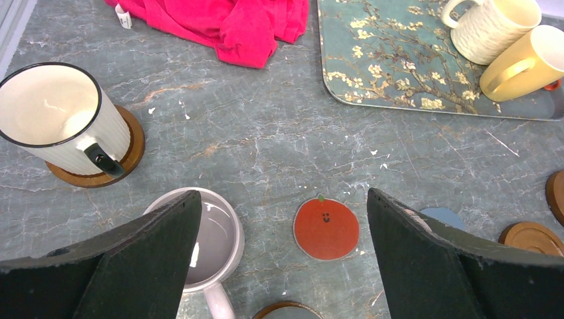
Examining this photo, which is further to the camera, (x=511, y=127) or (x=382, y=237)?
(x=511, y=127)

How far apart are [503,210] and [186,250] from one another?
1.555 feet

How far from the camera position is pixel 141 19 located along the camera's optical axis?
16.84 inches

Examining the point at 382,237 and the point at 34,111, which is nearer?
the point at 382,237

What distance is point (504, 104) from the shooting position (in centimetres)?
49.0

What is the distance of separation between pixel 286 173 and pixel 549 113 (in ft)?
1.60

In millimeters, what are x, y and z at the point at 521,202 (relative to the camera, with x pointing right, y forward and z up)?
(359, 434, -64)

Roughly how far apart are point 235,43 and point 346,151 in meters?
0.22

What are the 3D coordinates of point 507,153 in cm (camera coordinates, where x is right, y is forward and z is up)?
(35.9, 46.1, 1.1)

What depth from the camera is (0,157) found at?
332 mm

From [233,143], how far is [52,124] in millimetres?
199

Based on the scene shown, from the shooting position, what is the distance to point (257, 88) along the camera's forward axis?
423 mm

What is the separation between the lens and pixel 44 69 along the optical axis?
0.27 metres

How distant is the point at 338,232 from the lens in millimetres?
369

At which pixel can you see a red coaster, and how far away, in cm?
(326,228), 36.9 cm

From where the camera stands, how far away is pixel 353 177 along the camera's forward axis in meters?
0.40

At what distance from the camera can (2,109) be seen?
25.3cm
